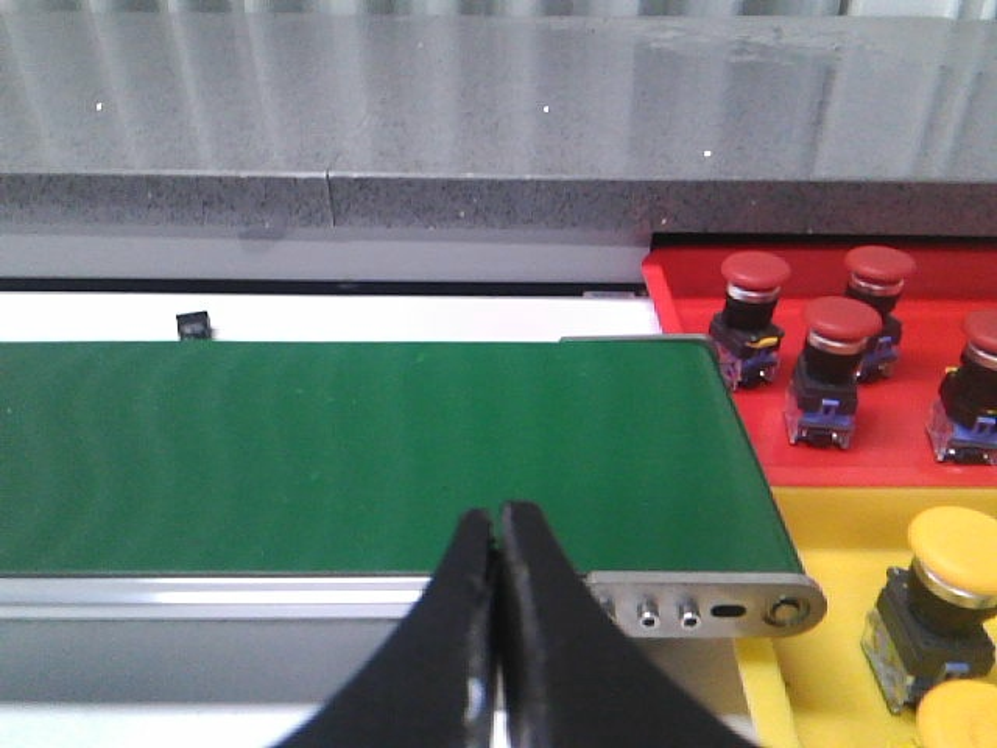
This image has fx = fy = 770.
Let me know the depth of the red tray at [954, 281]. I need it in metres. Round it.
approximately 0.54 m
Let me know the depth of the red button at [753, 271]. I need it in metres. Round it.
approximately 0.43 m
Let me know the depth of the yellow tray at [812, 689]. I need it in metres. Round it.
approximately 0.30 m
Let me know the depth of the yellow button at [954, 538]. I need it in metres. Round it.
approximately 0.27 m
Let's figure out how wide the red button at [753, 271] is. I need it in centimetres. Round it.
approximately 4 cm
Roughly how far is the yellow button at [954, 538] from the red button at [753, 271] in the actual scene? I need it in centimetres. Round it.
approximately 20 cm
